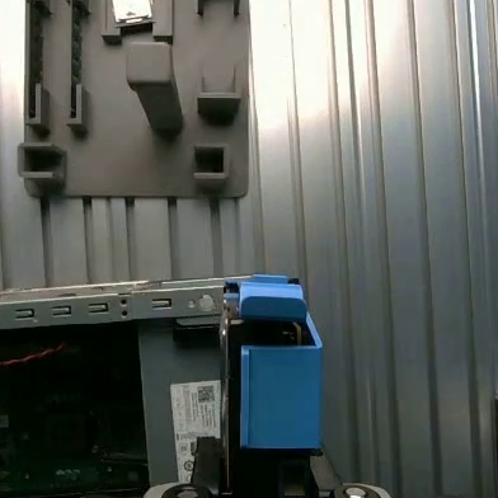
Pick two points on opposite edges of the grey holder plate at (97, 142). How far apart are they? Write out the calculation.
Physical span ≈ 19.9 cm
Edges: (26, 74), (247, 74)
Apparent span = 247 − 26 = 221 px
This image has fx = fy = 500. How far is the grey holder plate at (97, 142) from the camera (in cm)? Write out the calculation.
Distance from the camera = focal length × physical span / apparent span = 500 × 19.9 / 221 = 45.0 cm
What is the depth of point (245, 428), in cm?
11.9
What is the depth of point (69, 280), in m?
0.472
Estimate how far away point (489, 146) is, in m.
0.486
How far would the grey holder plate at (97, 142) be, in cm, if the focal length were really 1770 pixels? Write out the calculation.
Distance from the camera = focal length × physical span / apparent span = 1770 × 19.9 / 221 = 159.4 cm
